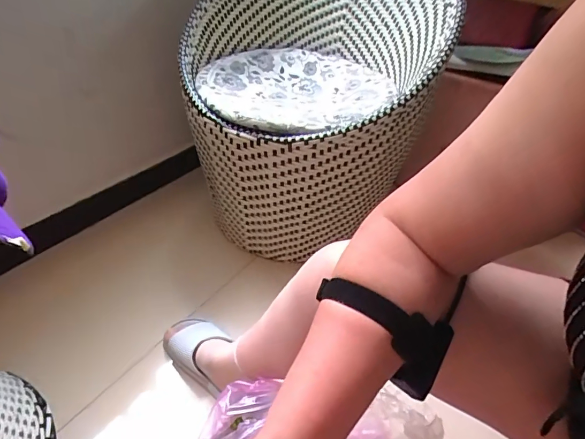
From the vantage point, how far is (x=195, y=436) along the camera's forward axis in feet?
4.97

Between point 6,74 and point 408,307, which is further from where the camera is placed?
point 6,74

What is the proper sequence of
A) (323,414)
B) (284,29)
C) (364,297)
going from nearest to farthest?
(323,414)
(364,297)
(284,29)

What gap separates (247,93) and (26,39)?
22.59 inches

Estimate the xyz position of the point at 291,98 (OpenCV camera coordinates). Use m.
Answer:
(-0.001, -0.294, 0.961)

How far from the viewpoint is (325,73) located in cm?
104.9

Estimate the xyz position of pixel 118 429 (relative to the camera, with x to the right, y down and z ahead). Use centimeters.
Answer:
(-60.8, 73.3, 138.8)

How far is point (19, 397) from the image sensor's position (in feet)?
2.11

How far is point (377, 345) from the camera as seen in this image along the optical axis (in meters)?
0.30

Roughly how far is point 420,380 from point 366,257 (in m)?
0.12

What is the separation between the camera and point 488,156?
27.1 cm

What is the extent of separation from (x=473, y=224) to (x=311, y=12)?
3.141 ft

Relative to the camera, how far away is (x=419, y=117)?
824 millimetres

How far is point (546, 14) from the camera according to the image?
3.513 ft

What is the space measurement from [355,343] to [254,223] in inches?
26.32

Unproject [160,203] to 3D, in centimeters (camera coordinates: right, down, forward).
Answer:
(-44.4, -5.3, 133.8)

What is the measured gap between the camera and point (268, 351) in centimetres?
58.5

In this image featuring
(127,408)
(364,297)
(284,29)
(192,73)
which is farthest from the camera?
(127,408)

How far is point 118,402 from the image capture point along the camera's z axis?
140.0 centimetres

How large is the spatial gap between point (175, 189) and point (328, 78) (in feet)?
2.08

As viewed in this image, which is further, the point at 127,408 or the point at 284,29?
the point at 127,408

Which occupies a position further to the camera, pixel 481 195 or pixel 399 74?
pixel 399 74
